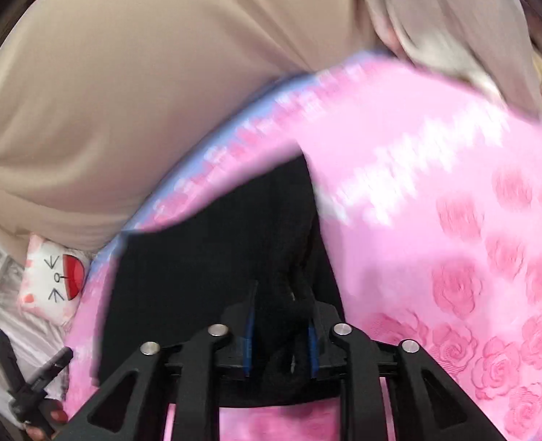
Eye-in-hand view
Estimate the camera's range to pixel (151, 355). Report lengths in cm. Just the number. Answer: 6.1
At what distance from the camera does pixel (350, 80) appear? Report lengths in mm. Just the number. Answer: 304
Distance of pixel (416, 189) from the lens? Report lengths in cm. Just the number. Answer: 13.8
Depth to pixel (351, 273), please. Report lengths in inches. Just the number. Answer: 5.3
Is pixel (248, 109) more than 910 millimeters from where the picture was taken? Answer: no
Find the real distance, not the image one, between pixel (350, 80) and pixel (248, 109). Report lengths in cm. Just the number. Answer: 23.6
